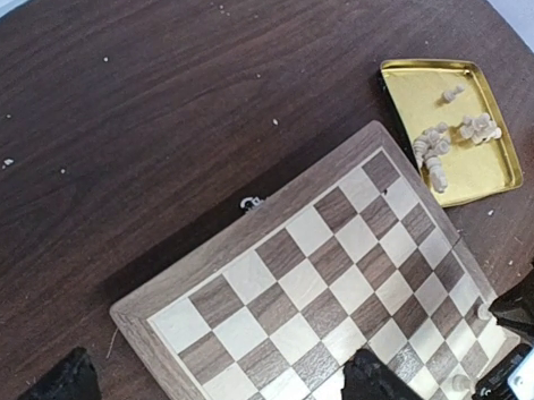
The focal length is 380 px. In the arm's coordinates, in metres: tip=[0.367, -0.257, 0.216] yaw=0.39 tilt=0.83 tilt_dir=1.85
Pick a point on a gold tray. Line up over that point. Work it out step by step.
Gold tray: at (485, 177)
Where the gripper would land: (192, 344)
Error right in the image ~ 0.336 m
Error up in the image ~ 0.157 m
Image right, in the arm's axes = (cos(yaw), sin(yaw)) = (cos(0.39), sin(0.39)) = (0.925, 0.380)
Image up, in the arm's axes = (-sin(yaw), cos(yaw)) = (-0.380, 0.925)
Move = error right * image right + error up * image up = 0.336 * (0.925, 0.380) + 0.157 * (-0.380, 0.925) = (0.251, 0.273) m
Goal = tip + move = (0.367, -0.257) + (0.251, 0.273) = (0.618, 0.016) m
Length of the move = sqrt(0.251**2 + 0.273**2) = 0.371 m
Lined up already (within 0.02 m)? 0.371 >= 0.02, so no
